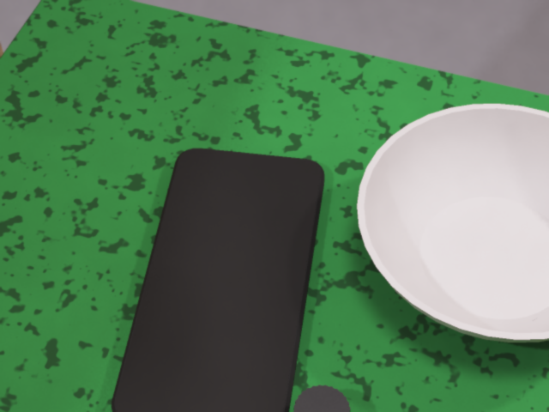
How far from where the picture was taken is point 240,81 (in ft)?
1.93

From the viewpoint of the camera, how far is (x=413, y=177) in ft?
1.71

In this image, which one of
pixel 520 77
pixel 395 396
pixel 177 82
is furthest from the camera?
pixel 520 77

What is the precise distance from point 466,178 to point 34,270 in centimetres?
21.0

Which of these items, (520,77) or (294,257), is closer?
(294,257)

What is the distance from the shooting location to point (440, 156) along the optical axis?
526mm

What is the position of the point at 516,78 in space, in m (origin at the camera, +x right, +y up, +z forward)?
(0.381, 0.200, 1.727)

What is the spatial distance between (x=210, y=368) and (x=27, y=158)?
16.0 cm

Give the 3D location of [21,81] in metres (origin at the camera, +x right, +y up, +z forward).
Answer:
(-0.136, 0.067, 0.589)

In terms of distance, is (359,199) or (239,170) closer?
(359,199)

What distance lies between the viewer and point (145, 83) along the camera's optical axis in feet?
1.93

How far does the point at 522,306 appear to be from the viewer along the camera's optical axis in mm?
492

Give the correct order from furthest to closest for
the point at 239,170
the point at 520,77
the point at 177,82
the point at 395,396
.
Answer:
the point at 520,77 > the point at 177,82 > the point at 239,170 > the point at 395,396

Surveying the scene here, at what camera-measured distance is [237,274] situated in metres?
0.50

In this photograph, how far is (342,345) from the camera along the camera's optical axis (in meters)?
0.48

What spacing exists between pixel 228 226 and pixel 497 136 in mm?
136

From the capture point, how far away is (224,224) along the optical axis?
0.52m

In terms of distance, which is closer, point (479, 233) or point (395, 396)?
point (395, 396)

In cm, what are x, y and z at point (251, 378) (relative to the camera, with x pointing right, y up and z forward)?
(-1.0, -7.3, 46.7)

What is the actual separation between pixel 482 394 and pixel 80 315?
0.18 m

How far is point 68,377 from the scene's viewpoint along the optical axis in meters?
0.48

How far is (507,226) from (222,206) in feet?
0.44

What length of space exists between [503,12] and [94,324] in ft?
4.77
